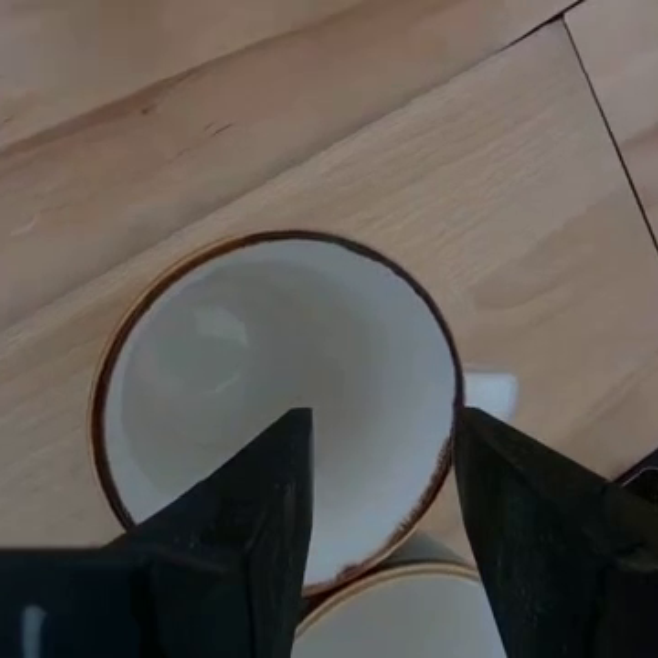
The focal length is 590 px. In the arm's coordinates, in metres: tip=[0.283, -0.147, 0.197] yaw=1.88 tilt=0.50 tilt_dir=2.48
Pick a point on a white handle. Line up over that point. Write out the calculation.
White handle: pixel (488, 386)
Where the gripper would land: (211, 354)
Error right in the image ≈ 0.143 m
Error up in the image ≈ -0.023 m
Image right, in the arm's axes = (cos(yaw), sin(yaw)) = (cos(1.88), sin(1.88)) = (-0.304, 0.953)
Image up, in the arm's axes = (-sin(yaw), cos(yaw)) = (-0.953, -0.304)
Move = error right · image right + error up · image up = 0.143 · (-0.304, 0.953) + (-0.023) · (-0.953, -0.304) = (-0.022, 0.143) m
Goal = tip + move = (0.283, -0.147) + (-0.022, 0.143) = (0.261, -0.004) m
Length of the move = √((-0.022)² + 0.143²) = 0.145 m
Lined up already (within 0.02 m)? 0.145 ≥ 0.02, so no
